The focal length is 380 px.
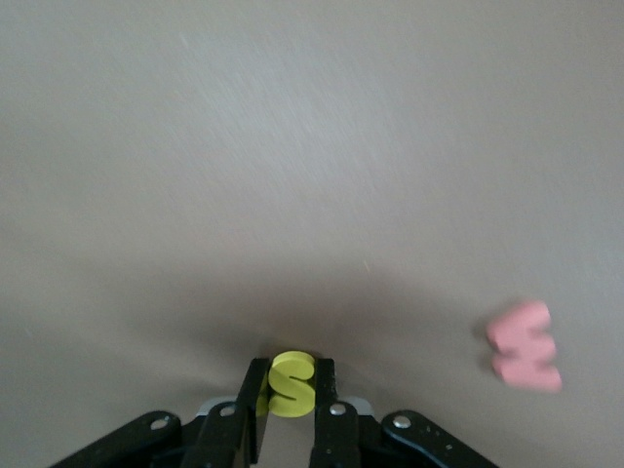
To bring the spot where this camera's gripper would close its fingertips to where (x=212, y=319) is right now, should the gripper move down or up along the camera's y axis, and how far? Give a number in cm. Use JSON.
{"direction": "up", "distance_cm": 2.9}

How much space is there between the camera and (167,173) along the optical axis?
0.154 metres

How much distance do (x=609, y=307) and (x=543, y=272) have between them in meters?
0.033

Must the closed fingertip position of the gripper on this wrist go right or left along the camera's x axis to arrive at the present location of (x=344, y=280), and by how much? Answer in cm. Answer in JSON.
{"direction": "right", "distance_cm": 2.3}

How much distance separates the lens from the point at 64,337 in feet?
0.514

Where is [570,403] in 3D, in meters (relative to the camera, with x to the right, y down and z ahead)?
(0.110, 0.071, 0.160)

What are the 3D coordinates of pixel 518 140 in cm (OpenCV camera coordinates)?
(8.4, -4.0, 15.4)

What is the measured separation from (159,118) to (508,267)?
156 mm

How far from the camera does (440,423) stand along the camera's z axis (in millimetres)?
161

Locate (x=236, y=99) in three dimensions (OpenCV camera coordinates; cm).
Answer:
(-3.2, -5.6, 15.2)

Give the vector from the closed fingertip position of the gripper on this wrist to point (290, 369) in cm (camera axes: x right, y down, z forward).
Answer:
(0.1, -1.3, -2.1)

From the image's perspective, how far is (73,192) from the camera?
154 mm

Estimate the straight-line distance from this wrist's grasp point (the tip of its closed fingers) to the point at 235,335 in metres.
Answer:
0.032

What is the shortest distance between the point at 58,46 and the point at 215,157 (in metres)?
0.077

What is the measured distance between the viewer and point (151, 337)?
0.515 ft

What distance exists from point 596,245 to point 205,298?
0.541 ft

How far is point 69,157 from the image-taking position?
0.153 m

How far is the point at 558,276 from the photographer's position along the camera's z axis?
0.516 ft

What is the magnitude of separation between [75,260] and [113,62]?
8.2cm

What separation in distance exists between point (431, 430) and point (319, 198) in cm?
9.1

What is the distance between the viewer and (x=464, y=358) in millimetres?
159

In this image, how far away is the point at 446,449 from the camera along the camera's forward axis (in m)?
0.097
